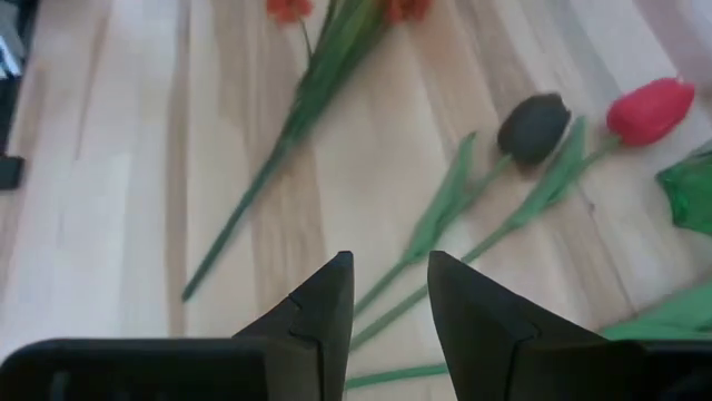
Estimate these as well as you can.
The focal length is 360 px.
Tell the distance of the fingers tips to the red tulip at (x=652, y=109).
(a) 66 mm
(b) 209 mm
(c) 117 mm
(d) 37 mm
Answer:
(b)
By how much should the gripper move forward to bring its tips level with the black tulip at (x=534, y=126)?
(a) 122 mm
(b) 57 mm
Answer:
(a)
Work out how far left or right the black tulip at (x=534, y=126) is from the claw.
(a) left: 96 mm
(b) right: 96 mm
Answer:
(b)
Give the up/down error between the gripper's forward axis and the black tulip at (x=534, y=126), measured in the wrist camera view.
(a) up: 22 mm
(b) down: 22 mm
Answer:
(a)
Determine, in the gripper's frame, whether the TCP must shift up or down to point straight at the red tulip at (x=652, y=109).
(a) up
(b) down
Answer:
(a)
